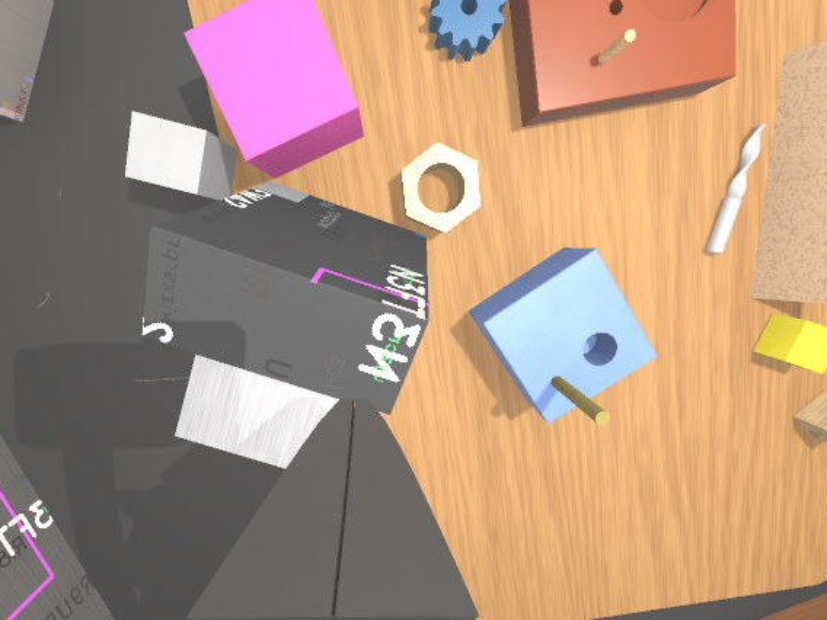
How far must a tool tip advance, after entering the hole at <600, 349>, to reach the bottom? Approximately 0.023 m.
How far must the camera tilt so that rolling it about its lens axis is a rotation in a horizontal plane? Approximately 9 degrees.
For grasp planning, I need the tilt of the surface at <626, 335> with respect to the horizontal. Approximately 0 degrees.
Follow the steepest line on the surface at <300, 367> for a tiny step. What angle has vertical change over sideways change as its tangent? Approximately 15 degrees.
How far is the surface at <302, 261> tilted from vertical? Approximately 15 degrees.
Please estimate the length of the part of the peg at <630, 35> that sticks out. Approximately 0.023 m.
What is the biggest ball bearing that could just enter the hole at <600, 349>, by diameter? Approximately 0.018 m.
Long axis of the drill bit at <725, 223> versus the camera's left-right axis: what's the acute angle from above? Approximately 77 degrees.
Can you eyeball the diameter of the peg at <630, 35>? Approximately 0.005 m.
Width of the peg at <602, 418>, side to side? Approximately 0.006 m.
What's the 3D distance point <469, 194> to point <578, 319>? Approximately 0.084 m.
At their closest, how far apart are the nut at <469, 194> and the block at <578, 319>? Approximately 0.047 m.
